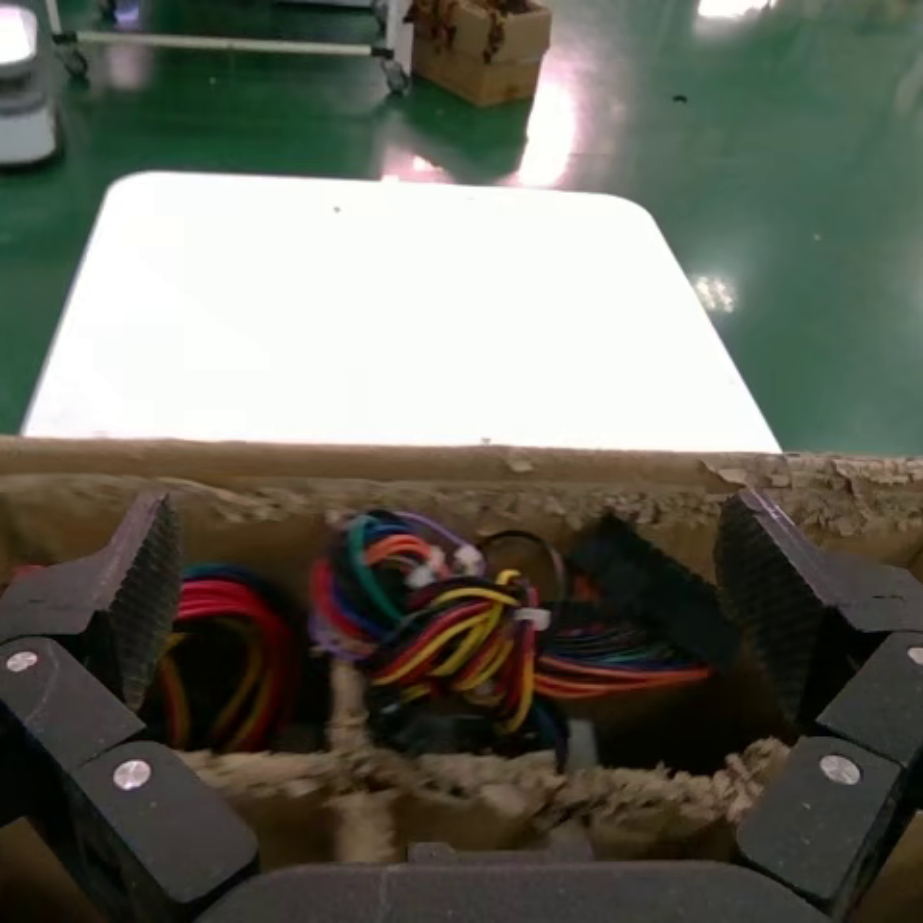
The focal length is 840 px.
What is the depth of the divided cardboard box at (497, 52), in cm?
294.3
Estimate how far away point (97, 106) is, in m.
2.615
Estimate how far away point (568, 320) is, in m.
0.757
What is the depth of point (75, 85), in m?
2.703
